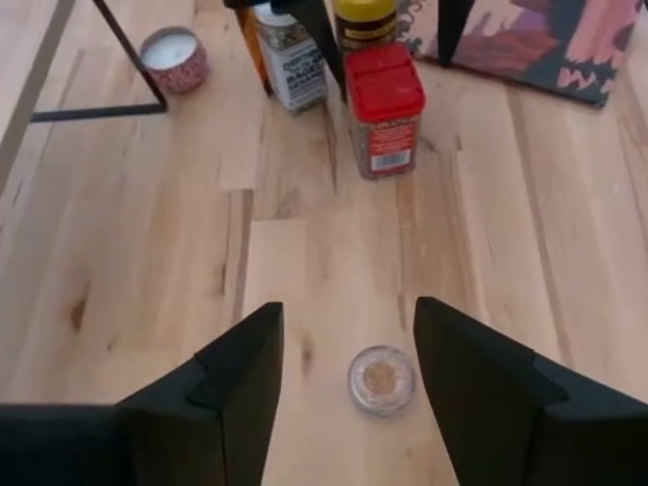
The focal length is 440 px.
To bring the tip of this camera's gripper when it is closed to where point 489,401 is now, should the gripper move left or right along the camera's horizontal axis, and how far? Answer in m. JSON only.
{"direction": "right", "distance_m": 0.020}

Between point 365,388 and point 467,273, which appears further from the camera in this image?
point 467,273

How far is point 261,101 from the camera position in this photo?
418mm

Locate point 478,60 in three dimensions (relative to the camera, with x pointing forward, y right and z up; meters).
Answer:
(0.403, 0.141, 0.167)

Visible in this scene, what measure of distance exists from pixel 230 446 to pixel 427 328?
0.051m

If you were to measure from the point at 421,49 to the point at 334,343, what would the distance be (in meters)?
0.288

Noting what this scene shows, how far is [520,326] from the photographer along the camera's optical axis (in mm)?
306

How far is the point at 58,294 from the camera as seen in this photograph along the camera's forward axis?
0.352 meters

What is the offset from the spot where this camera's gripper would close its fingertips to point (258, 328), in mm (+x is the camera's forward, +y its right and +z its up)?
(-21, -21, 3)

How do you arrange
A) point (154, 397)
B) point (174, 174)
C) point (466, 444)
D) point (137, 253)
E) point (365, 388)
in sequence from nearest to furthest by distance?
point (154, 397) < point (466, 444) < point (365, 388) < point (137, 253) < point (174, 174)

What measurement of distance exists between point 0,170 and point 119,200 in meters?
0.155

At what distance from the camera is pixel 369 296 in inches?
12.83

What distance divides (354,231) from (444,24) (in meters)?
0.157

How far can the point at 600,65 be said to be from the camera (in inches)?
15.15

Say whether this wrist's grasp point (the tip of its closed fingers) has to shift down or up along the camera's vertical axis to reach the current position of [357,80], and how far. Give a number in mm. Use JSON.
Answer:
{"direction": "up", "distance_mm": 135}

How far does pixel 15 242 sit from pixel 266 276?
0.769 ft

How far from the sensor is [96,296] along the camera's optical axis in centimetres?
34.8

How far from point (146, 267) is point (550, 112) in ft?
1.199

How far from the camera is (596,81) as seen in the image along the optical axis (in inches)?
14.89

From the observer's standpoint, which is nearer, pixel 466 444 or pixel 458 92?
pixel 466 444

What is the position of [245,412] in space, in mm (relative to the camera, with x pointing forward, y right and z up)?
(69, -13, -27)

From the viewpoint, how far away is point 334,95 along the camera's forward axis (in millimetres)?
413

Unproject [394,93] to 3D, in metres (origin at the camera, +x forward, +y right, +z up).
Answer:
(0.300, 0.048, 0.102)

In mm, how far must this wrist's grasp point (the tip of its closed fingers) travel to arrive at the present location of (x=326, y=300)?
220

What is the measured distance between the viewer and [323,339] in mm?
316

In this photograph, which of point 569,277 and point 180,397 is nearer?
point 180,397

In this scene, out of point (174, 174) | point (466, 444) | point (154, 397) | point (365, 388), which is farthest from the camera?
point (174, 174)
